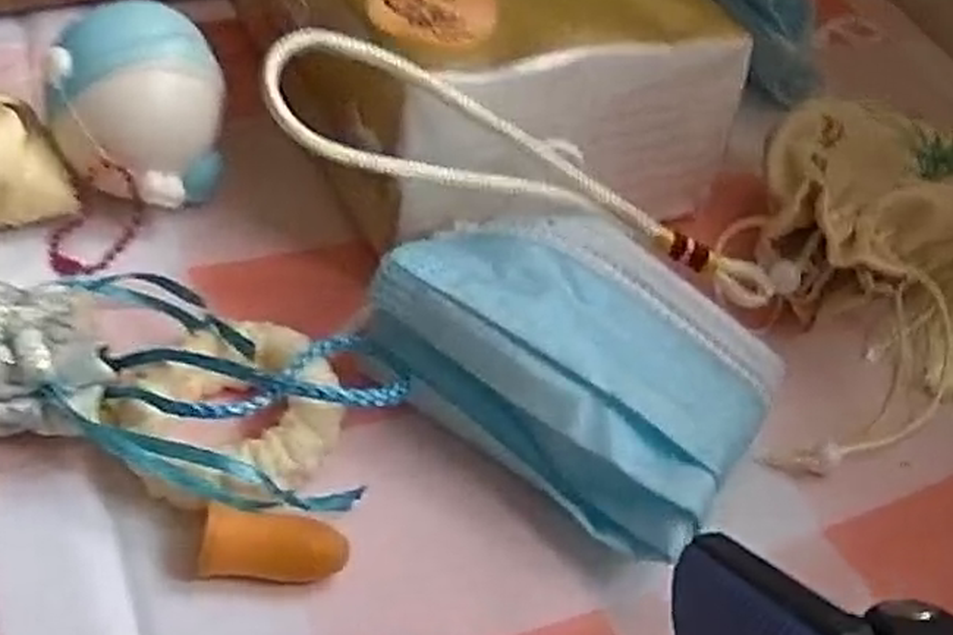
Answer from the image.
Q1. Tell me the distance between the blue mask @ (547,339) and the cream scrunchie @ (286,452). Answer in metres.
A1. Around 0.055 metres

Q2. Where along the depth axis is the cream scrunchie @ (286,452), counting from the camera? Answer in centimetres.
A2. Around 21.2 centimetres

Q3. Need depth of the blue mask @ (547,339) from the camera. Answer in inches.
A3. Around 8.2 inches

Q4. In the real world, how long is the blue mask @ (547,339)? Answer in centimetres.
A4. Around 7.8 centimetres

